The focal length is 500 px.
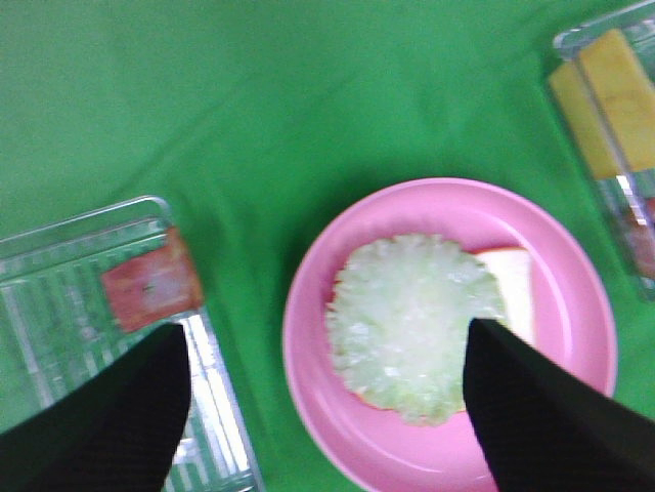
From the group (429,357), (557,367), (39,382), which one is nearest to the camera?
(557,367)

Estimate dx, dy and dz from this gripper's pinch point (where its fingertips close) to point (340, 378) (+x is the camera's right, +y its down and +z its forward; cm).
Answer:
(0.9, 6.4, 19.2)

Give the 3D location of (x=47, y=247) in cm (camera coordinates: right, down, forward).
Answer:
(-18.0, 1.5, 33.0)

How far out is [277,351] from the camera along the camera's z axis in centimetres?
33.5

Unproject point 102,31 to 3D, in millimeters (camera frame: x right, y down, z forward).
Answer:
(-151, -130, 346)

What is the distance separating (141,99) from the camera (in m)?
0.344

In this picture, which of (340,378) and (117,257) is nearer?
(340,378)

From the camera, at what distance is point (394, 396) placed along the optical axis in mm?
300

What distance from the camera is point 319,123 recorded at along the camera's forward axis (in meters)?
0.347

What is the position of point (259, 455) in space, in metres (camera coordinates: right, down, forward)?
(-0.043, 0.149, 0.328)

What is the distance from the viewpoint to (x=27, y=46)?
344 millimetres

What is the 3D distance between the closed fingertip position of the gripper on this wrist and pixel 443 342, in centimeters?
19.7

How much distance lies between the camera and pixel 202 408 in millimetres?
325

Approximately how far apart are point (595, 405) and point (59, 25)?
38.3 cm

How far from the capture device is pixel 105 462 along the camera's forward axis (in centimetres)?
7.7

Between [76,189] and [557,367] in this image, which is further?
[76,189]

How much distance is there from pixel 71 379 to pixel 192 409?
0.082 meters

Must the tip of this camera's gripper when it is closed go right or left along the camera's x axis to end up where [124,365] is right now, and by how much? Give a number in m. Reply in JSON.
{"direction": "left", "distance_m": 0.038}

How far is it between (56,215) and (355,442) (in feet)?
0.790

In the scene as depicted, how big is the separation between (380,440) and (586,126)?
243 mm

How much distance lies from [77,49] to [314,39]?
16.1cm

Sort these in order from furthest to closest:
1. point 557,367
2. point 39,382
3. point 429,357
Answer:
point 39,382
point 429,357
point 557,367

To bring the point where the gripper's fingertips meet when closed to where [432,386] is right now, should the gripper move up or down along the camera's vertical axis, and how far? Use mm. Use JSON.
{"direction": "down", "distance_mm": 64}

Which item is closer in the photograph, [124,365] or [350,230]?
[124,365]

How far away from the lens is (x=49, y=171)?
0.340 m

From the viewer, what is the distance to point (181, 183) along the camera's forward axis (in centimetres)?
34.2
